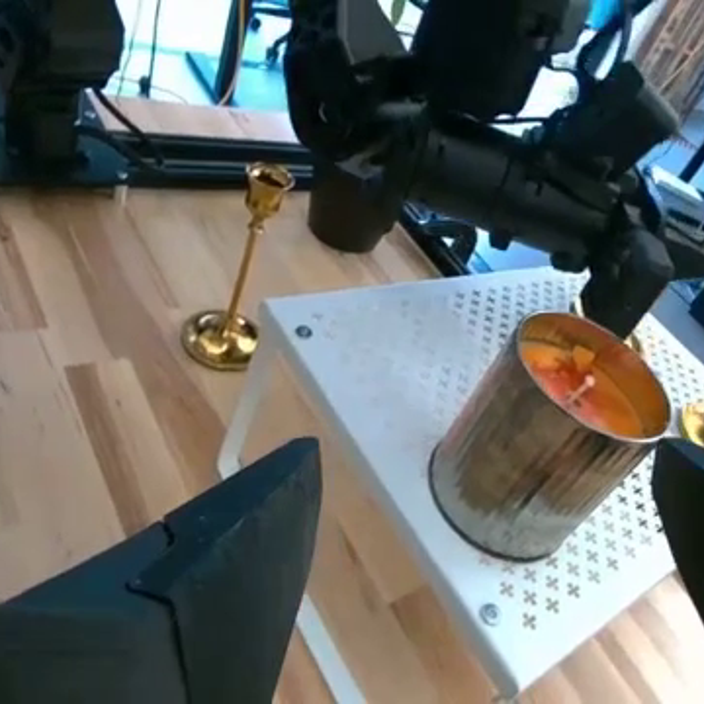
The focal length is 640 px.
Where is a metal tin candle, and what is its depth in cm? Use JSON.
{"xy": [556, 440], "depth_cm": 24.5}
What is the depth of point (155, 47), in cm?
271.5
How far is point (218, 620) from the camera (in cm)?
6.7
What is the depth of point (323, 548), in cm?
43.1
